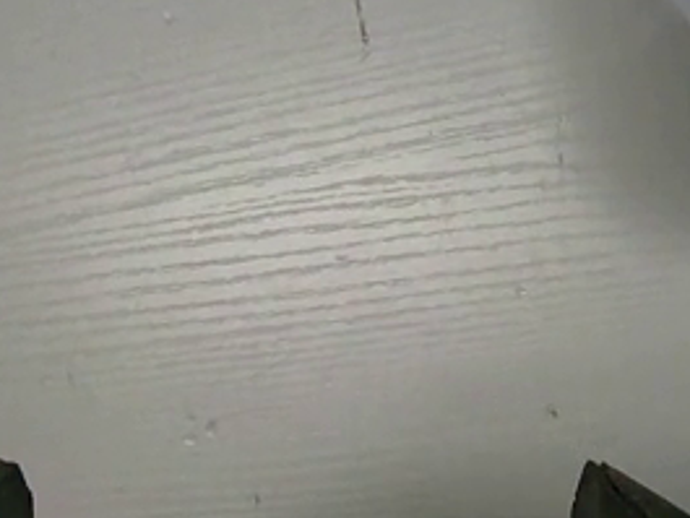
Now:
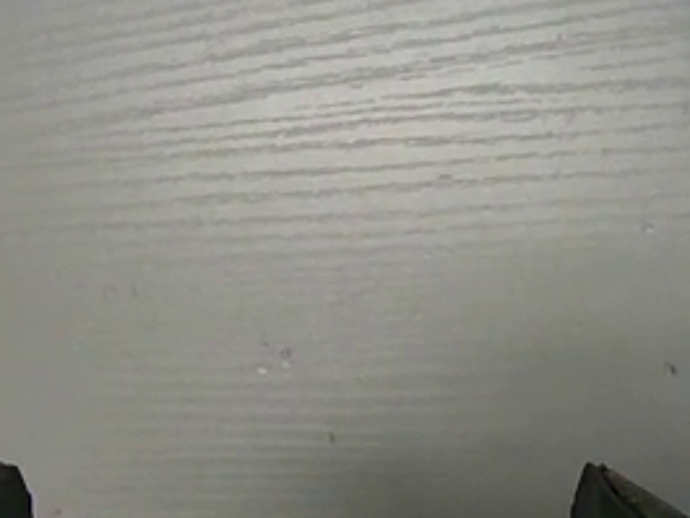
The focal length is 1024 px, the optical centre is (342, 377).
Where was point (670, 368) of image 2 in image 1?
[552, 413]
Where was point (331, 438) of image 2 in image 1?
[256, 499]
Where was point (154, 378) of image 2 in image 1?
[92, 456]
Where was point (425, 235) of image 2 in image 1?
[328, 310]
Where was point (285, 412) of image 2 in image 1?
[212, 478]
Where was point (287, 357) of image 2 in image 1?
[212, 428]
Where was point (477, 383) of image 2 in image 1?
[384, 439]
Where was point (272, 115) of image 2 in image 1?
[186, 214]
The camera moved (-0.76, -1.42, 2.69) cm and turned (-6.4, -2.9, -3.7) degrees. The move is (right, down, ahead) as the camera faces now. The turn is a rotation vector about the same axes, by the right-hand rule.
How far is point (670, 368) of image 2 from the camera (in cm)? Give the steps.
Match in image 1: (552, 413)
Lens distortion: small
With the camera's turn undone = (552, 413) rotated by (6.4, 2.9, 3.7) degrees = (608, 314)
Parallax in x = 608 - 670 = -62 px
Pixels from centre = 608 - 342 = 266 px
Depth = (focal length * move right - pixels from centre * move ahead) / parallax = (1024 * (-0.76) - 266 * 2.69) / (-62) = (-778.24 - 715.54) / (-62) = -1493.78 / (-62) = 24.1 cm
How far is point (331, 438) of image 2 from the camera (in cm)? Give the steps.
Match in image 1: (256, 499)
Lens distortion: small
With the camera's turn undone = (256, 499) rotated by (6.4, 2.9, 3.7) degrees = (305, 380)
Parallax in y = 380 - 438 = -58 px
Pixels from centre = 380 - 377 = 3 px
Depth = (focal length * move down - pixels from centre * move ahead) / parallax = (1024 * (-1.42) - 3 * 2.69) / (-58) = (-1454.08 - 8.07) / (-58) = -1462.15 / (-58) = 25.2 cm
